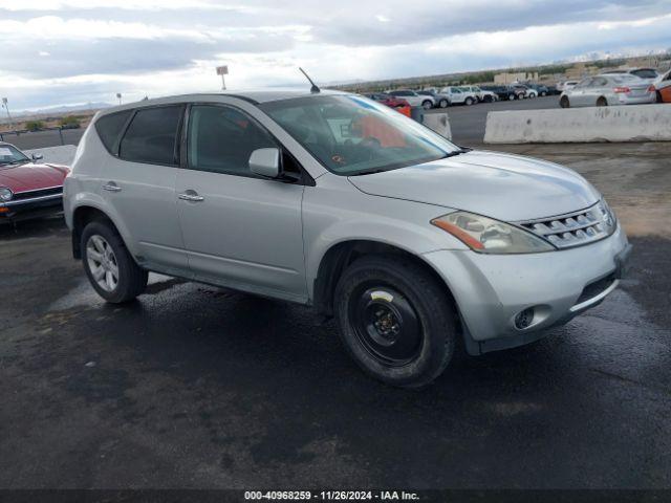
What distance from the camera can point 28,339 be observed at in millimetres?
5062

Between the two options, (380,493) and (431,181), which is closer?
(380,493)

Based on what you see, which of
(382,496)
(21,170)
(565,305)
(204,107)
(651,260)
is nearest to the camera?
(382,496)

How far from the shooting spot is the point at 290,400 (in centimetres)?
365

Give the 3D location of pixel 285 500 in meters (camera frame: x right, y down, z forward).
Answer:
(-0.22, 1.12, 2.78)

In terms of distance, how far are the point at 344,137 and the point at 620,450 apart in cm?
255

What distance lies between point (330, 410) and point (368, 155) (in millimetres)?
1698

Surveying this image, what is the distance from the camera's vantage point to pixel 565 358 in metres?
3.92

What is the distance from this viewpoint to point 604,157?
11.9 m

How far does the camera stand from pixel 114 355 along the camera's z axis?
4.55m

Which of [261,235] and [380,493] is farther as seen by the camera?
[261,235]

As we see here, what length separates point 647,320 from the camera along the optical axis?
4.40 m

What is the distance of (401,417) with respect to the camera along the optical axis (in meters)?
3.38

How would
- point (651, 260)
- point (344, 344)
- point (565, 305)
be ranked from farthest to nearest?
point (651, 260) > point (344, 344) > point (565, 305)

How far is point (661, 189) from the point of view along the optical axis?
8.71 metres

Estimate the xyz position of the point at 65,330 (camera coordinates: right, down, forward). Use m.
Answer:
(-2.25, 0.66, 5.18)

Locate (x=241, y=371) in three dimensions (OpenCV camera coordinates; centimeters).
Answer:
(-62, 80, 411)

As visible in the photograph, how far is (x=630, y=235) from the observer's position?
21.6 feet

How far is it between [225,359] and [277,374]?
1.58 ft

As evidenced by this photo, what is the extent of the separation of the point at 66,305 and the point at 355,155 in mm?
3416

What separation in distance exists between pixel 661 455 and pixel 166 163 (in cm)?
375

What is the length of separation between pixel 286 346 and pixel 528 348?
167 centimetres
